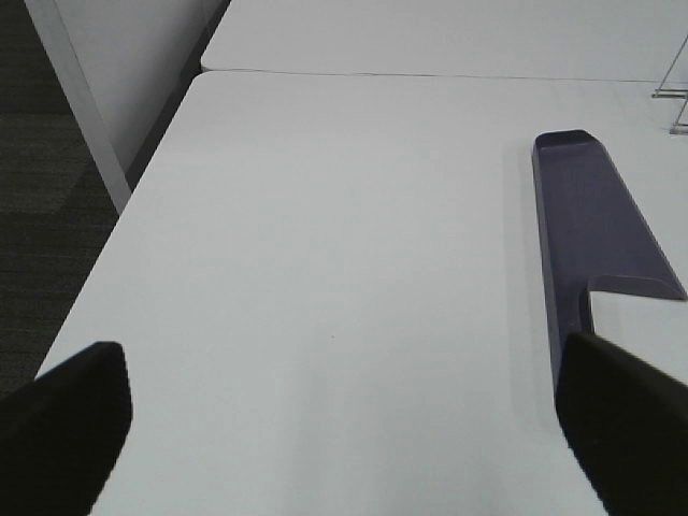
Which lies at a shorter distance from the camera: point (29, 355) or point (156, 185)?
Point (156, 185).
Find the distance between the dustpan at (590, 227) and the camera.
About 485 mm.
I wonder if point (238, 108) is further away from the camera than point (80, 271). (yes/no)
No.
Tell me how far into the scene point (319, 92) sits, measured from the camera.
About 627 mm.
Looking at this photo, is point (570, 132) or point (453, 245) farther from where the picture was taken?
Point (570, 132).
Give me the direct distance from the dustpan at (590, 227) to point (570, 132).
About 134 mm.
